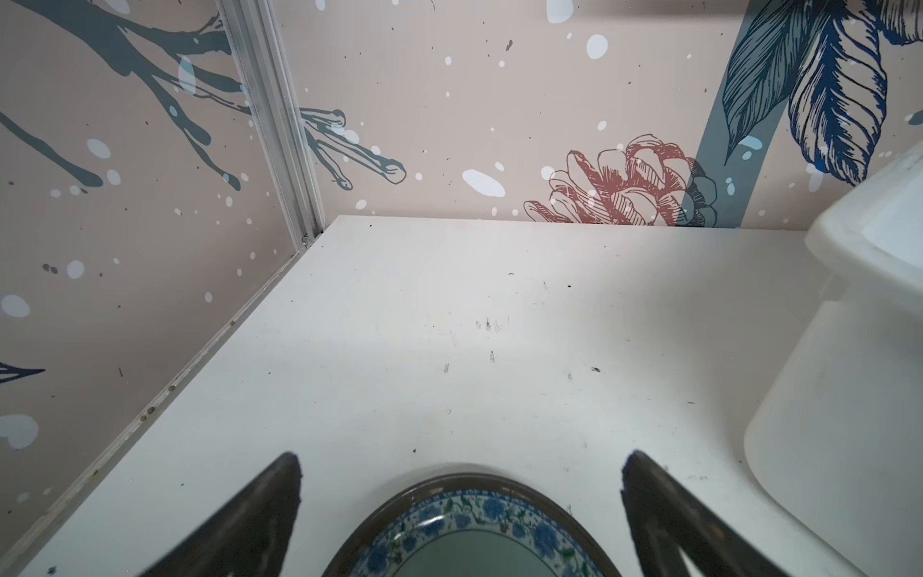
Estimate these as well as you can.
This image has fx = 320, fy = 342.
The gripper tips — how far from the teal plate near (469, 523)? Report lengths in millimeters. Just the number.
107
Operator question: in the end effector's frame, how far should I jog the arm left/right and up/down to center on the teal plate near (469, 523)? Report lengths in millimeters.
right: 7 / down: 99
